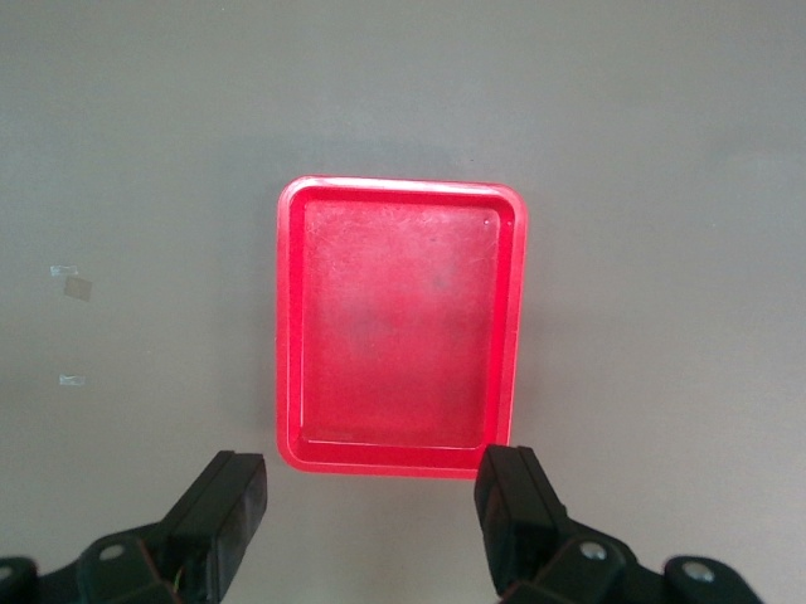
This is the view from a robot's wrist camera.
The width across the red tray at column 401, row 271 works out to 26.3 cm.
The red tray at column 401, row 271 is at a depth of 55.1 cm.
